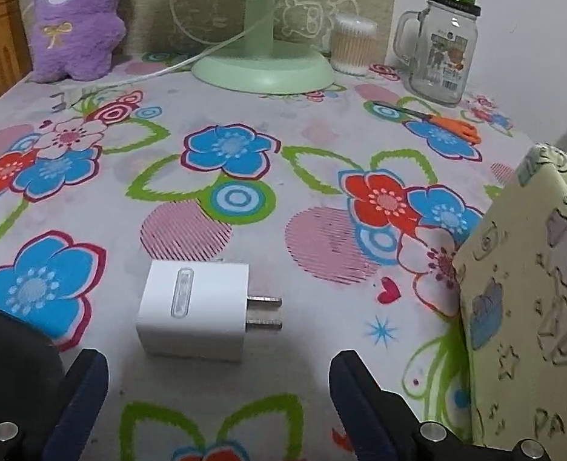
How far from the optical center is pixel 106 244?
19.9 centimetres

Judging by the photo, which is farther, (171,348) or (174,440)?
(171,348)

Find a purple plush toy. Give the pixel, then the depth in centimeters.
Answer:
(77, 8), 34.4 centimeters

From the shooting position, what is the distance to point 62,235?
200mm

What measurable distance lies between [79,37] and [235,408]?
44.1 cm

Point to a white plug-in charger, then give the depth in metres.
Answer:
(195, 314), 0.145 metres

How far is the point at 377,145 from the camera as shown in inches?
12.52

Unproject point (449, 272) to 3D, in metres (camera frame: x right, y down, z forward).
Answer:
(0.104, 0.024, 0.214)

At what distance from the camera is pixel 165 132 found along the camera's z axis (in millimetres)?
301

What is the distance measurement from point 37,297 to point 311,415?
15.0 centimetres

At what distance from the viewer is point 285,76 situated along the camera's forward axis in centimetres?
38.2

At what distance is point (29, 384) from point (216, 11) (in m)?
0.521

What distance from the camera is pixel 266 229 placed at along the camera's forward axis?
222 millimetres

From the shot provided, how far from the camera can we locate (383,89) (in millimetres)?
434

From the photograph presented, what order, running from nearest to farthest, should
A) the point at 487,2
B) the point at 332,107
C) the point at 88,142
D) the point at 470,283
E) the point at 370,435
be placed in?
the point at 370,435
the point at 470,283
the point at 88,142
the point at 332,107
the point at 487,2

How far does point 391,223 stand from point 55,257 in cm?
21.0

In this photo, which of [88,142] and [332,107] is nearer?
[88,142]

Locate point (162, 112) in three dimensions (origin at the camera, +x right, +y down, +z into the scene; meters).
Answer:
(-0.111, -0.115, 0.331)

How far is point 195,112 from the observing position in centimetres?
33.3

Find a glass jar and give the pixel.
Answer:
(447, 45)
